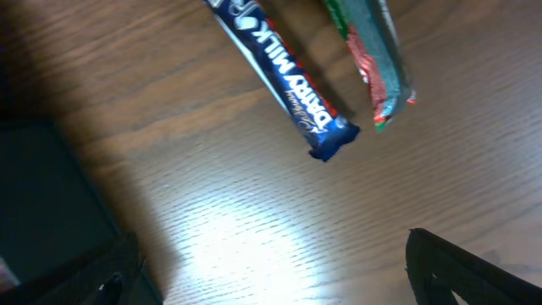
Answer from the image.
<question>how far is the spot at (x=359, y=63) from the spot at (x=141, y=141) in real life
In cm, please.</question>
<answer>Somewhere around 16.7 centimetres.</answer>
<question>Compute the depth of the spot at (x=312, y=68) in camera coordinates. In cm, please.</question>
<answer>The spot at (x=312, y=68) sits about 19.4 centimetres away.</answer>
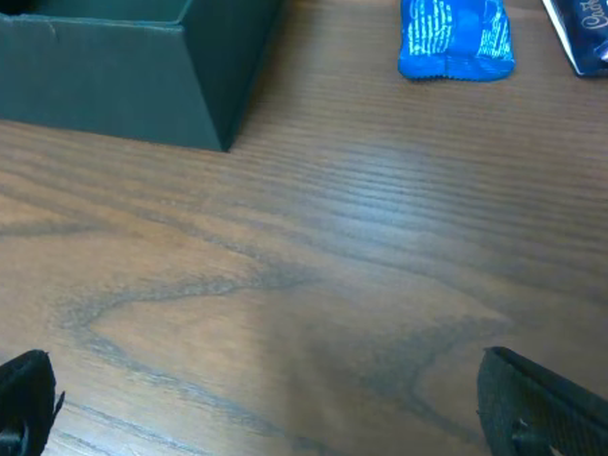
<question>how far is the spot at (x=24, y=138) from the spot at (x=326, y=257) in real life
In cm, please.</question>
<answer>Somewhere around 19.2 centimetres.</answer>
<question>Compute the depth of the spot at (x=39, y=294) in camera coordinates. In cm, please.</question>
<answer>The spot at (x=39, y=294) sits about 19.7 centimetres away.</answer>
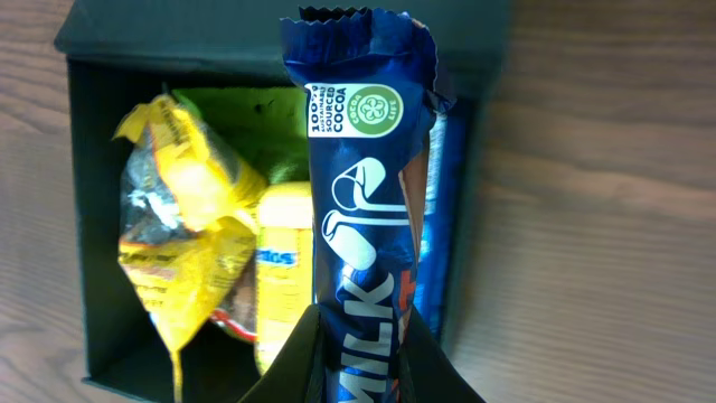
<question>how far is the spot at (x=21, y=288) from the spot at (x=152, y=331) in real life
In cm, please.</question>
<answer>Somewhere around 19.6 centimetres.</answer>
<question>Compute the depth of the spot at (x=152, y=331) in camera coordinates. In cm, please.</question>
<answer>The spot at (x=152, y=331) sits about 23.8 centimetres away.</answer>
